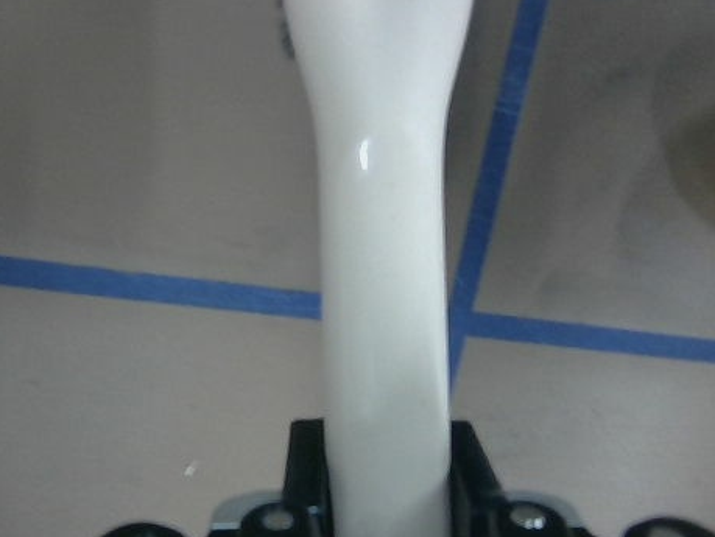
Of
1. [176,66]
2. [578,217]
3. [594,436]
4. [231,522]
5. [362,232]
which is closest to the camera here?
[231,522]

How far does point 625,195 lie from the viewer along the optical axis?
10.65 inches

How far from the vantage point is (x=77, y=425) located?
24.5 centimetres

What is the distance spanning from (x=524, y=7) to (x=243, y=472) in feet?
0.618

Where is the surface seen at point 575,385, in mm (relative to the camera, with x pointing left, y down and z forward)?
(-85, 46, 287)

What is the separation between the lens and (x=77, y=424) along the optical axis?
0.804ft

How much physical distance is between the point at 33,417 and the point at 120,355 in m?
0.036

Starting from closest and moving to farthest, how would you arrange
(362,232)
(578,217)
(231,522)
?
(231,522)
(362,232)
(578,217)

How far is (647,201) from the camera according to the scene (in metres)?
0.273

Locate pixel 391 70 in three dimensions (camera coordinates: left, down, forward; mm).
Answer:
(-6, -37, 137)

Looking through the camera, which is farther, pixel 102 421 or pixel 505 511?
pixel 102 421

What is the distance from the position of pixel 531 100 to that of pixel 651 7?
0.051 meters

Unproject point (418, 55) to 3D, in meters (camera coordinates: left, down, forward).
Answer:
(-0.011, -0.040, 0.138)

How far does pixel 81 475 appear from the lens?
25.0 centimetres

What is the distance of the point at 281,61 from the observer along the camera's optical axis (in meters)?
0.231

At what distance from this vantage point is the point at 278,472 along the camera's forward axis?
0.267 m

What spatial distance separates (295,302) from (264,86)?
0.239ft

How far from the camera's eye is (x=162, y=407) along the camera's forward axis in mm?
250

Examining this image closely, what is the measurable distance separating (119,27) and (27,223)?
2.63 inches

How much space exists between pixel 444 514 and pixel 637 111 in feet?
0.599

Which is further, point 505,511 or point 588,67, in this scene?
point 588,67

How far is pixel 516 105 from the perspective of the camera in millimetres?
252

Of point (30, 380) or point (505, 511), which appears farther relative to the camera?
point (30, 380)
